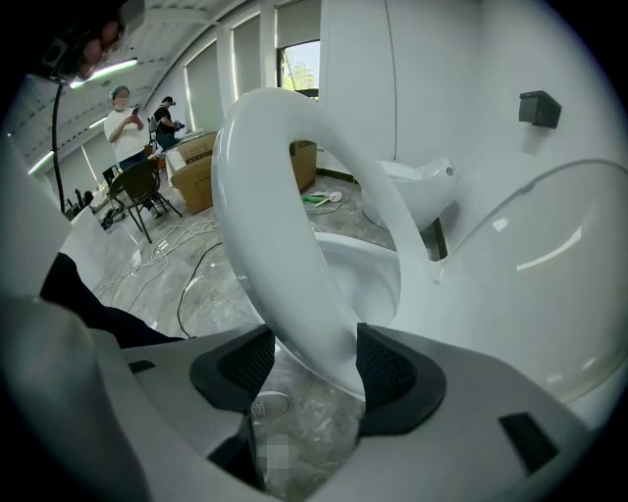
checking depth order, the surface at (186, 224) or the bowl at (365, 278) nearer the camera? The bowl at (365, 278)
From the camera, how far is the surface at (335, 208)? 131.0 centimetres
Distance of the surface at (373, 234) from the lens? 107.9 centimetres
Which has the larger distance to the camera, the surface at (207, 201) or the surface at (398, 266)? The surface at (207, 201)
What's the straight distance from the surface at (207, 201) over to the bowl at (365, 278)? 158.1 centimetres
